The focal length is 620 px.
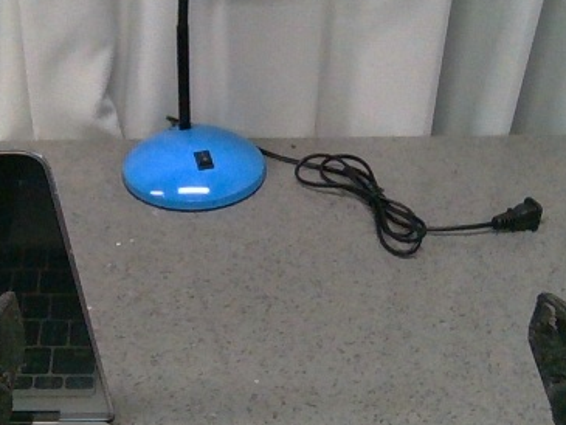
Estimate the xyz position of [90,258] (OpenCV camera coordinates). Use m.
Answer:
(-0.157, 0.038, 0.495)

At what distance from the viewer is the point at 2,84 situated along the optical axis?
63.0 centimetres

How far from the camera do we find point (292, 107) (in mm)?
671

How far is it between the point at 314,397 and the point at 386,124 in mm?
380

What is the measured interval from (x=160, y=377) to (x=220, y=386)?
0.040 meters

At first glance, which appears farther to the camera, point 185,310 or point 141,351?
point 185,310

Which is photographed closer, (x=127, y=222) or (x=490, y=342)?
(x=490, y=342)

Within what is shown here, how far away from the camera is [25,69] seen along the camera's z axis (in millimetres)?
620

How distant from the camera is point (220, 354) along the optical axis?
421mm

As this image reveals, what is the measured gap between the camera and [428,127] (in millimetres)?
701

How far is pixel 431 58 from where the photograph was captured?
2.136ft

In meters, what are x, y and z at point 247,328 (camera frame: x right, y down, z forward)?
(-0.026, 0.081, 0.442)

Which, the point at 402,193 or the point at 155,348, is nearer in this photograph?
the point at 155,348

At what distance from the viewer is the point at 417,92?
26.53 inches

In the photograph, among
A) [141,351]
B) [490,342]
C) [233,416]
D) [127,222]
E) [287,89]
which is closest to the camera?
[233,416]

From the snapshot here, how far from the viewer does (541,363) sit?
10.0cm

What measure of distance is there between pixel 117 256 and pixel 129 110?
0.218 m

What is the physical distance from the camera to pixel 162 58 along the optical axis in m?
0.620

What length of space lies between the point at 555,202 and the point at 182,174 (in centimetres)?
34.7

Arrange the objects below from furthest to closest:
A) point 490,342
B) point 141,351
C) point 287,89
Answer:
point 287,89
point 490,342
point 141,351

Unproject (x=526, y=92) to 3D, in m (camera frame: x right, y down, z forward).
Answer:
(0.270, -0.135, 0.714)

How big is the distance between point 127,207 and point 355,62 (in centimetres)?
28.7

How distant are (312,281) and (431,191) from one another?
184mm
